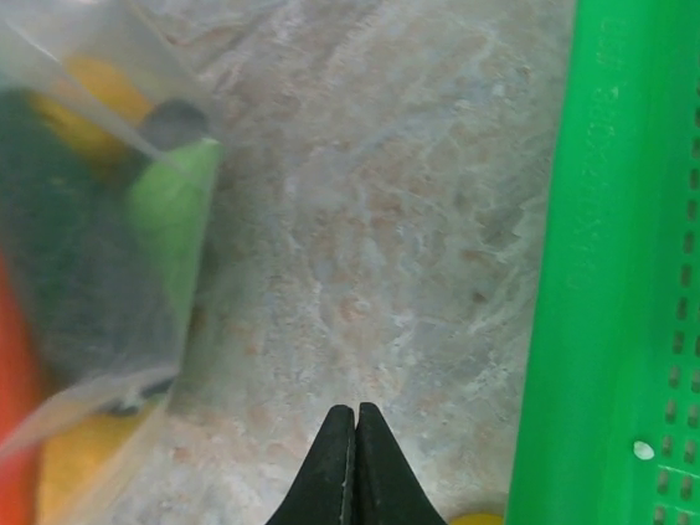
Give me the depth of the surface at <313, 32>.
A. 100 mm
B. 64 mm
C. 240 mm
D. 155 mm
C. 240 mm
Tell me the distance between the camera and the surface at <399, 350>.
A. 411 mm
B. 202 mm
B. 202 mm
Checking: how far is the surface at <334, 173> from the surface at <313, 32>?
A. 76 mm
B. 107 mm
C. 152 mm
A. 76 mm
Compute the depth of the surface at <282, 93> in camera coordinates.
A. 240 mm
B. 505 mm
A. 240 mm
